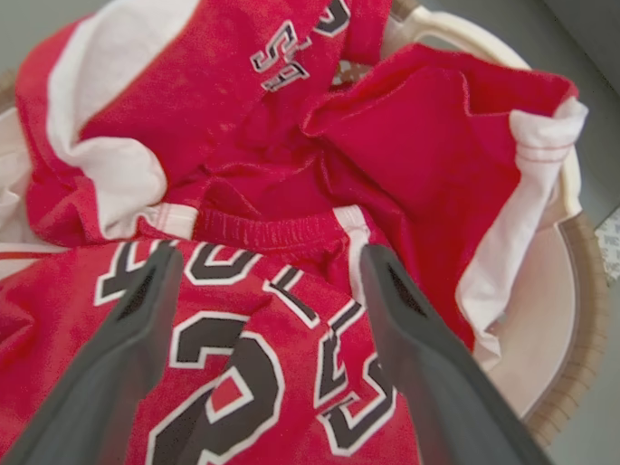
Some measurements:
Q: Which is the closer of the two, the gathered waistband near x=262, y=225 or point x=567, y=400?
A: point x=567, y=400
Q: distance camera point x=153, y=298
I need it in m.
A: roughly 0.085 m
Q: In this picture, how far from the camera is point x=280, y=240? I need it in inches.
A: roughly 8.9 in
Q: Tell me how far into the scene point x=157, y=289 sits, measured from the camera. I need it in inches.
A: roughly 3.4 in
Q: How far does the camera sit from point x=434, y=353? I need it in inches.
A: roughly 3.0 in
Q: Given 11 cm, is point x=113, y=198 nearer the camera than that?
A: no
